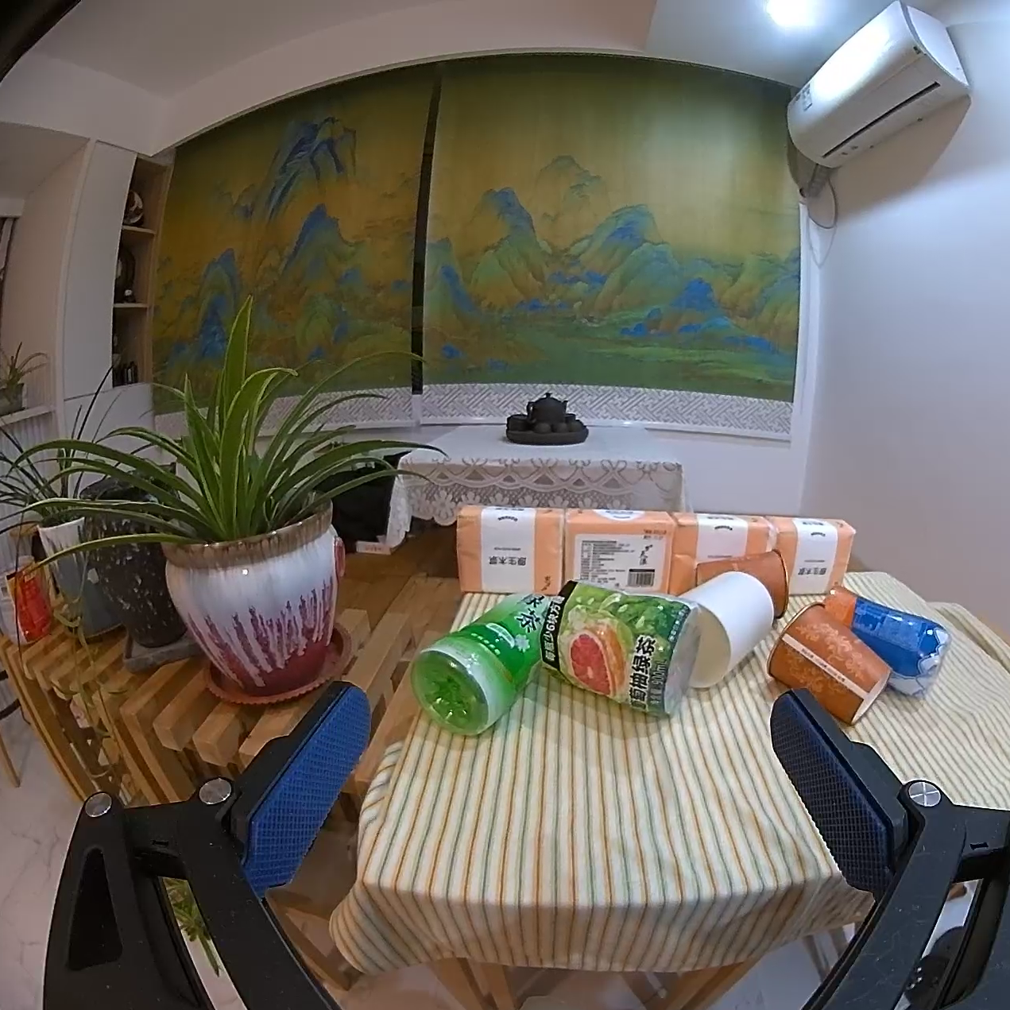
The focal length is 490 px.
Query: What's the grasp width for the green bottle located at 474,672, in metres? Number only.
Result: 0.058
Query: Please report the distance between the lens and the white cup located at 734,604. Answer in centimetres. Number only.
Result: 36.6
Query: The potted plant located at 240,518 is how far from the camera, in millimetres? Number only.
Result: 312
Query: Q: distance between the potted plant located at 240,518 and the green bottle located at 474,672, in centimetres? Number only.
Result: 21.9
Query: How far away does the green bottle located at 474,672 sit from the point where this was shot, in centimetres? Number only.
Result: 28.7
